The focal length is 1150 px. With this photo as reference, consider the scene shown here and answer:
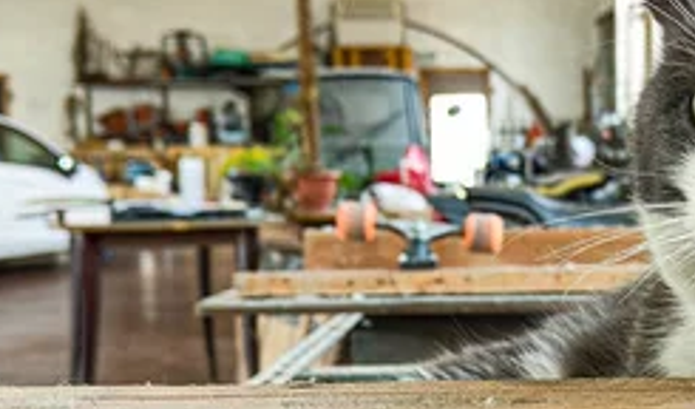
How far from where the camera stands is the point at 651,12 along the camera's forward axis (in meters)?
1.00

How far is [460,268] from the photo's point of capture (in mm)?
2528

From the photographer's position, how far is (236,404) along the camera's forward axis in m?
0.56

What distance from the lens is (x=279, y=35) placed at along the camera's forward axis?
13702 mm

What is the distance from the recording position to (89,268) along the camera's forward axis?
15.0ft

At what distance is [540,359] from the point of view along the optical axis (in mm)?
1216

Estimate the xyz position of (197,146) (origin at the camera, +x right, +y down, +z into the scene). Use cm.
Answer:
(-157, -61, 1262)

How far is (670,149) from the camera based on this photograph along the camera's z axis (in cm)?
90

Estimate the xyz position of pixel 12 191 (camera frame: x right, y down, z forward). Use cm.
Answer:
(-250, -9, 910)

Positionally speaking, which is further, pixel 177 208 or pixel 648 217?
pixel 177 208

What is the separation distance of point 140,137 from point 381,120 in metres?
6.52

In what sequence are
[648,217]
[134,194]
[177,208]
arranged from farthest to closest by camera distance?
1. [134,194]
2. [177,208]
3. [648,217]

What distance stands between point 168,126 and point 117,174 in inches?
52.1

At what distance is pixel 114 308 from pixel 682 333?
20.9ft

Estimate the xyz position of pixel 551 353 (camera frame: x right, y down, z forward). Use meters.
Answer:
(0.22, 0.16, 1.22)

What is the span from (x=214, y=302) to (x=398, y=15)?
37.1 feet

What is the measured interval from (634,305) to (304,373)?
1.76 feet

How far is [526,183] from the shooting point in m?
6.01

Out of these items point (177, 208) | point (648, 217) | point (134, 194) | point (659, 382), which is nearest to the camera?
point (659, 382)

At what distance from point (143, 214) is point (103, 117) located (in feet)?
30.3

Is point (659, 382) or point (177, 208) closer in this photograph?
point (659, 382)

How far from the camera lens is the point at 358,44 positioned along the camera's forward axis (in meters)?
13.4

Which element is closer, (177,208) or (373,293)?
(373,293)
